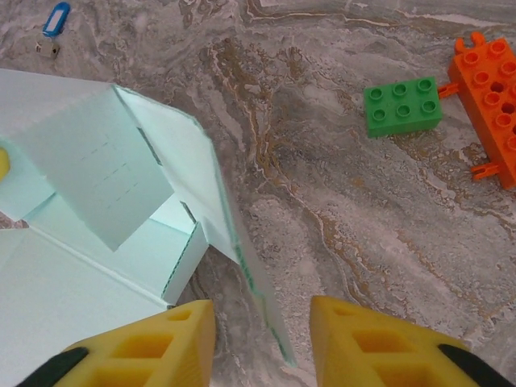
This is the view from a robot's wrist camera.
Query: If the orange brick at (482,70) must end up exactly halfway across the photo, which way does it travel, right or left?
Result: Left.
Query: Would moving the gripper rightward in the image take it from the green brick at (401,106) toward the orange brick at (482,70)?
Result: Yes.
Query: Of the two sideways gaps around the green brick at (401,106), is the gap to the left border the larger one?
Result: Yes.
